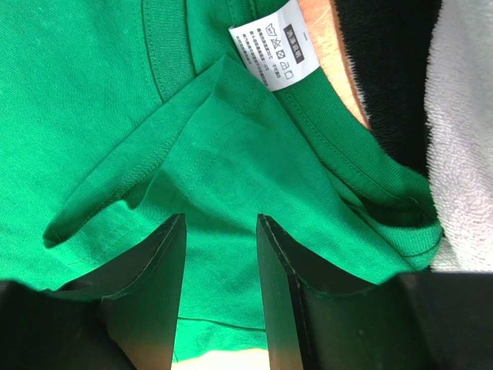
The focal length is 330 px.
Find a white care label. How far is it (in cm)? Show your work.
Location: (272, 40)
Edge pixels: (245, 64), (308, 33)
Apparent size = sqrt((308 - 245)^2 + (64 - 33)^2) = 70 px
Actual size: about 2.9 cm
Depth = focal length * actual size / apparent size = 330 * 2.9 / 70 = 13.7 cm
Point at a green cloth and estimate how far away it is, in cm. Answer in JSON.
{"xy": [92, 122], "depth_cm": 17.1}
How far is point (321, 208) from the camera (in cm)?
16.9
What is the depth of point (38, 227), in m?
0.214
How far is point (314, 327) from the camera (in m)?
0.057
